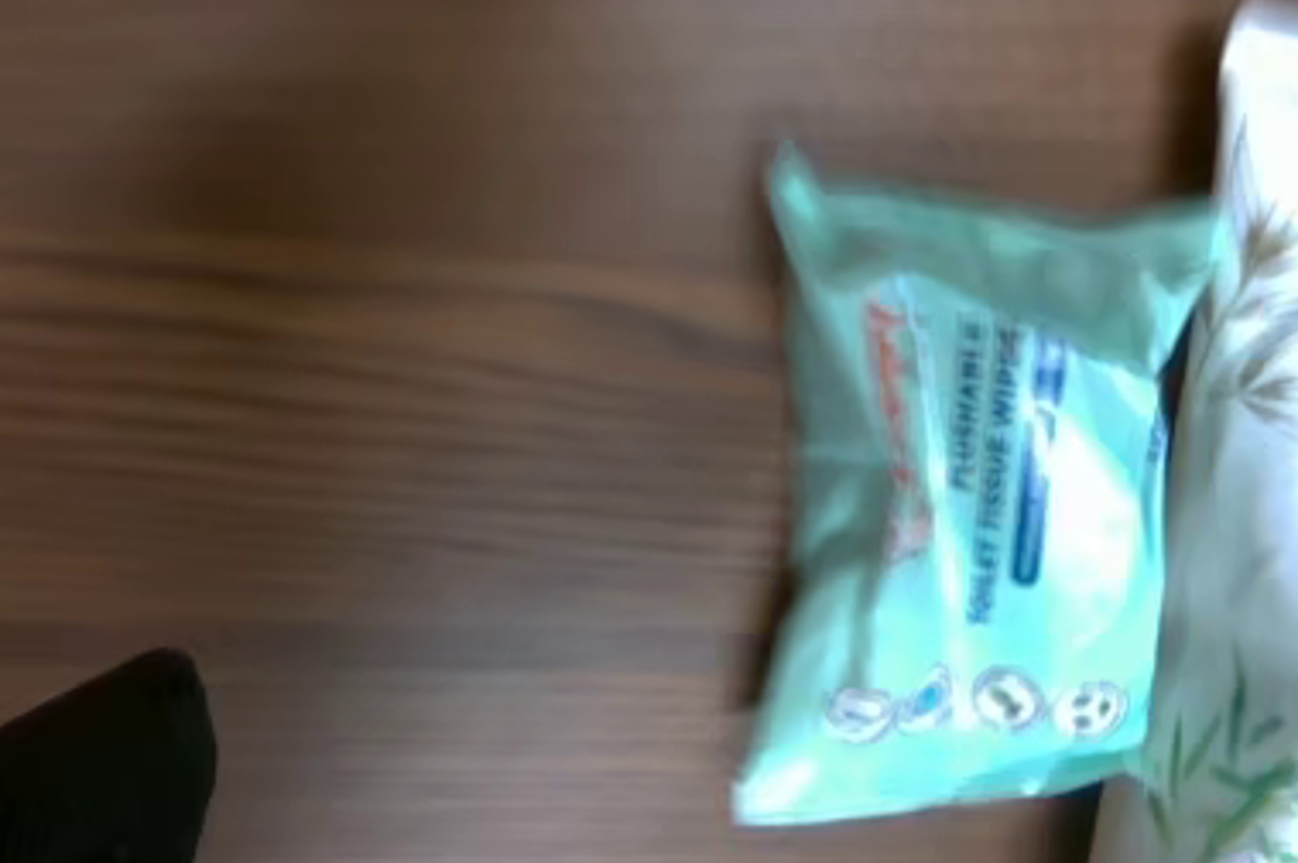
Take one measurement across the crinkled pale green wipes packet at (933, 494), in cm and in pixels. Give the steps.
Real span ≈ 6.4 cm
Edges: (796, 487), (1158, 507)
Apparent span = √((1158 − 796)² + (507 − 487)²) = 363 px
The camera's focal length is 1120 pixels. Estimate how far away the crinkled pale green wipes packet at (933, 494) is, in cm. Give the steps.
Distance = focal length × real span / apparent span = 1120 × 6.4 / 363 = 19.7 cm
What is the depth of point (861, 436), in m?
0.189
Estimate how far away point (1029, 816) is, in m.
0.251
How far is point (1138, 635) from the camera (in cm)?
20.3
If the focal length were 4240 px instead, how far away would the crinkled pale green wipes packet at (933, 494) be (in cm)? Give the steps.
Distance = focal length × real span / apparent span = 4240 × 6.4 / 363 = 74.8 cm
